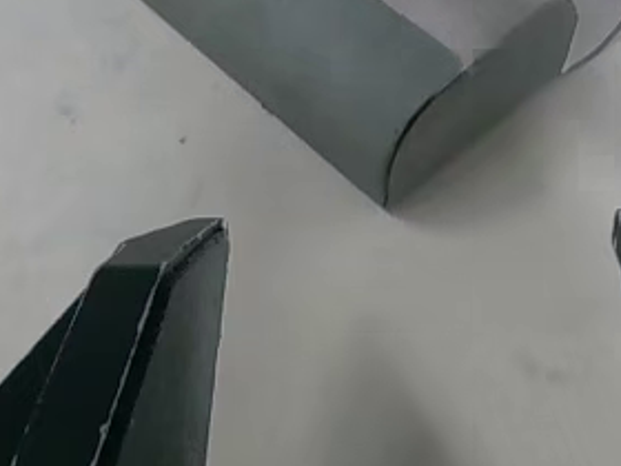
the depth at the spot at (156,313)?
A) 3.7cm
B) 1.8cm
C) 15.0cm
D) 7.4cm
D) 7.4cm
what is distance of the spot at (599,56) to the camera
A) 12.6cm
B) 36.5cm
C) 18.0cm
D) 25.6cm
C) 18.0cm
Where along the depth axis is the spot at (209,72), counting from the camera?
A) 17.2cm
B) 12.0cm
A) 17.2cm
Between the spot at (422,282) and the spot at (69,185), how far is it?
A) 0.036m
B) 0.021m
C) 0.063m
C) 0.063m
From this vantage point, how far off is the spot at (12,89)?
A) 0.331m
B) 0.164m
B) 0.164m
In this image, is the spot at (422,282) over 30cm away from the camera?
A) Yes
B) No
B) No
